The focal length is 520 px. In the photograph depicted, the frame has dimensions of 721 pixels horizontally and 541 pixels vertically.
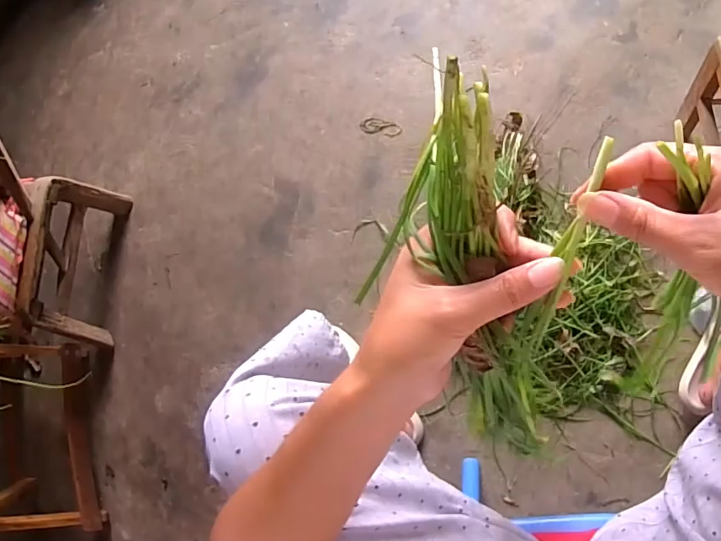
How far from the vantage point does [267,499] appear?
1.035ft

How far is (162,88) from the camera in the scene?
112.8 cm

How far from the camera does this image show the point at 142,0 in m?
1.209

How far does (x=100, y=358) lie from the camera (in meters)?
1.034

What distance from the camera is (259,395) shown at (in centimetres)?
42.1

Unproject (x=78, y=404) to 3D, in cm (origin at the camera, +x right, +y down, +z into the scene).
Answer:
(-61.4, 27.7, 95.4)

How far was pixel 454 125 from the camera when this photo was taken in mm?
228

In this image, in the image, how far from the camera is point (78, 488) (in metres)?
0.967

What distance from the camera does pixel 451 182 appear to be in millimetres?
242

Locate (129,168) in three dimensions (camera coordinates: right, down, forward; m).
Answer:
(-0.551, -0.218, 1.109)

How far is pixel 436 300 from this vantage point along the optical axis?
0.833 feet

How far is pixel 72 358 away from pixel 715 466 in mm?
1178

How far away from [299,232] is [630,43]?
0.721 m

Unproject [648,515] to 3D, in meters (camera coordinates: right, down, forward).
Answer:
(0.297, 0.282, 0.462)
